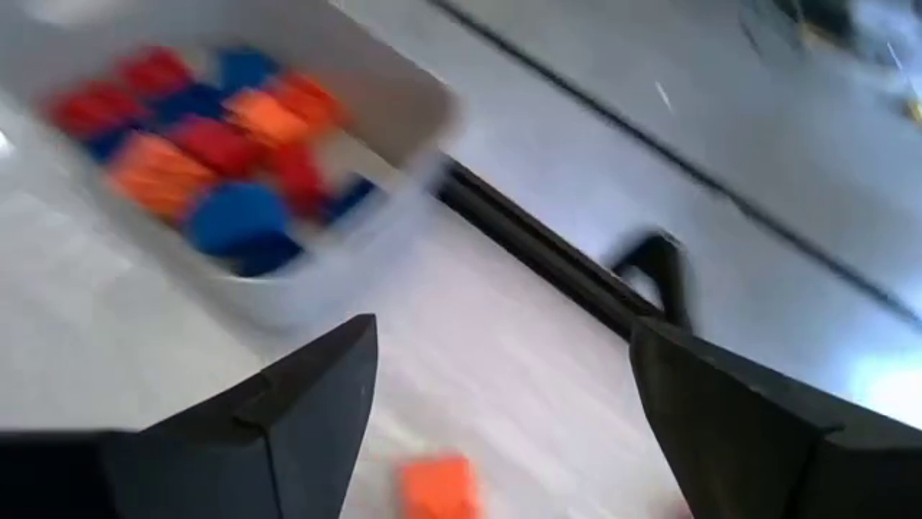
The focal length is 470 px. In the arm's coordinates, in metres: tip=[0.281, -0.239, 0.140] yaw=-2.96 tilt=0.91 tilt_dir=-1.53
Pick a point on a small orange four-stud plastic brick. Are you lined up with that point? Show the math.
Small orange four-stud plastic brick: pixel (437, 477)
Going straight down, the gripper lands at: (429, 441)
Gap right in the picture ≈ 0.002 m
Gap up in the picture ≈ -0.018 m
Picture right, in the arm's axes = (cos(yaw), sin(yaw)) = (cos(-2.96), sin(-2.96)) = (-0.984, -0.181)
Picture up, in the arm's axes = (-sin(yaw), cos(yaw)) = (0.181, -0.984)
Move = gap right * picture right + gap up * picture up = 0.002 * (-0.984, -0.181) + (-0.018) * (0.181, -0.984) = (-0.005, 0.017) m
New position = tip + move = (0.281, -0.239) + (-0.005, 0.017) = (0.276, -0.222) m
Distance to move = sqrt((-0.005)^2 + 0.017^2) = 0.018 m
Lined up (within 0.02 m)? 0.018 < 0.02, so yes
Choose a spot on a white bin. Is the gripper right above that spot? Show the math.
White bin: pixel (65, 36)
Going straight down, the gripper lands at: (429, 441)
Gap right in the picture ≈ -0.197 m
Gap up in the picture ≈ 0.173 m
Picture right, in the arm's axes = (cos(yaw), sin(yaw)) = (cos(-2.96), sin(-2.96)) = (-0.984, -0.181)
Picture up, in the arm's axes = (-sin(yaw), cos(yaw)) = (0.181, -0.984)
Move = gap right * picture right + gap up * picture up = -0.197 * (-0.984, -0.181) + 0.173 * (0.181, -0.984) = (0.225, -0.135) m
New position = tip + move = (0.281, -0.239) + (0.225, -0.135) = (0.506, -0.374) m
Distance to move = sqrt(0.225^2 + (-0.135)^2) = 0.262 m
Lined up (within 0.02 m)? 0.262 >= 0.02, so no
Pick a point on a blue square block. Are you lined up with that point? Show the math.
Blue square block: pixel (248, 67)
Going straight down, the gripper lands at: (429, 441)
Gap right in the picture ≈ -0.122 m
Gap up in the picture ≈ 0.201 m
Picture right, in the arm's axes = (cos(yaw), sin(yaw)) = (cos(-2.96), sin(-2.96)) = (-0.984, -0.181)
Picture up, in the arm's axes = (-sin(yaw), cos(yaw)) = (0.181, -0.984)
Move = gap right * picture right + gap up * picture up = -0.122 * (-0.984, -0.181) + 0.201 * (0.181, -0.984) = (0.156, -0.176) m
New position = tip + move = (0.281, -0.239) + (0.156, -0.176) = (0.437, -0.415) m
Distance to move = sqrt(0.156^2 + (-0.176)^2) = 0.235 m
Lined up (within 0.02 m)? 0.235 >= 0.02, so no
